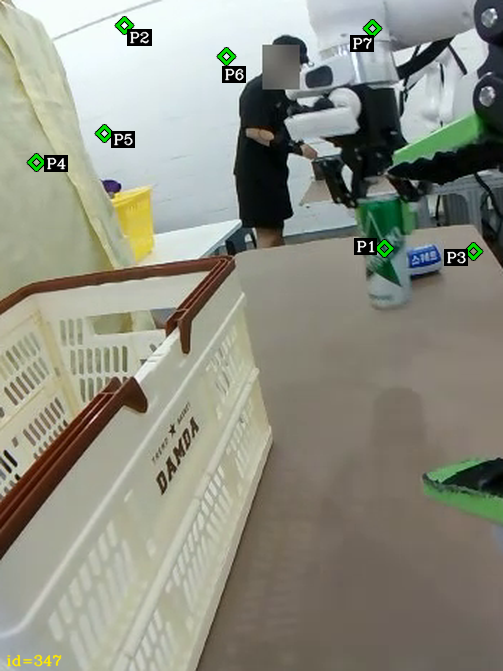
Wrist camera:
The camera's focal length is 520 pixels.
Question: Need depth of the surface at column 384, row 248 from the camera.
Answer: The camera is 0.593 metres from the surface at column 384, row 248.

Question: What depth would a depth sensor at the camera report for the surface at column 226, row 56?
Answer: The depth is 4.132 metres.

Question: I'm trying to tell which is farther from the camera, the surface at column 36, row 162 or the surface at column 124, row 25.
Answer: I'd go with the surface at column 124, row 25.

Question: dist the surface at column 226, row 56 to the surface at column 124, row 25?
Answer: Just about 1.029 metres.

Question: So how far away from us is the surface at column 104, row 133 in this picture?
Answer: Close to 4.615 metres.

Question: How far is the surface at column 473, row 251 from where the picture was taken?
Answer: 0.959 metres.

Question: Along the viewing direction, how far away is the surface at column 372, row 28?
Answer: 0.511 metres, roughly.

